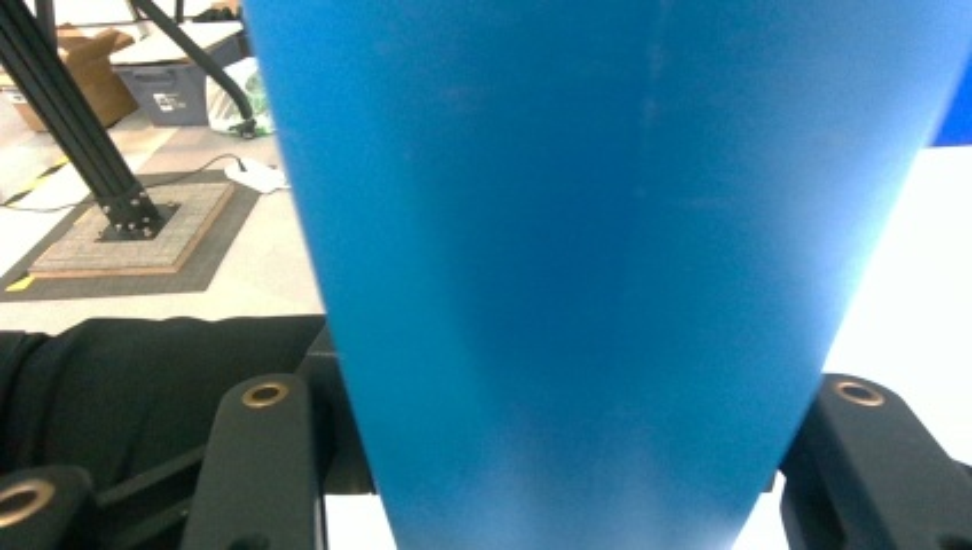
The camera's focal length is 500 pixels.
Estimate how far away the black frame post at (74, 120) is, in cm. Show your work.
Real size ≈ 11.9 cm
Endpoints: (52, 135), (90, 110)
Size in the image = √((90 - 52)² + (135 - 110)²) = 45 px
Distance from the camera = focal length × real size / size in the image = 500 × 11.9 / 45 = 132.2 cm
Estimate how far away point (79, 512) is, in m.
0.057
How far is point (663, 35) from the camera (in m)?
0.035
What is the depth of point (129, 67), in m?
2.029
